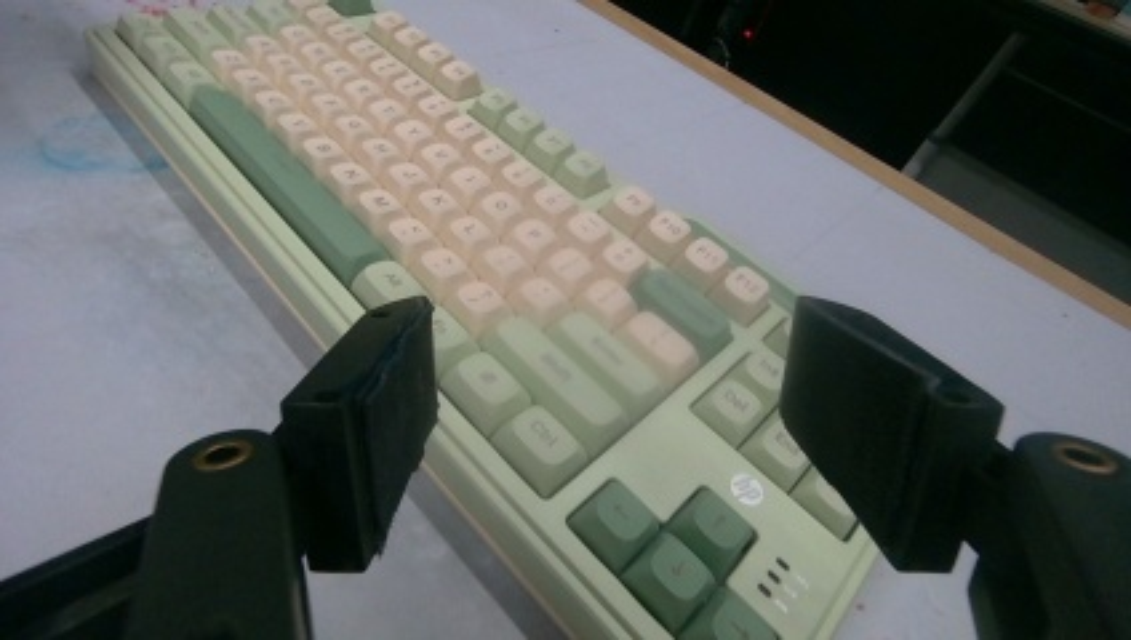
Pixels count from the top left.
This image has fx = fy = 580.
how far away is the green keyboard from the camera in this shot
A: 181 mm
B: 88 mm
A
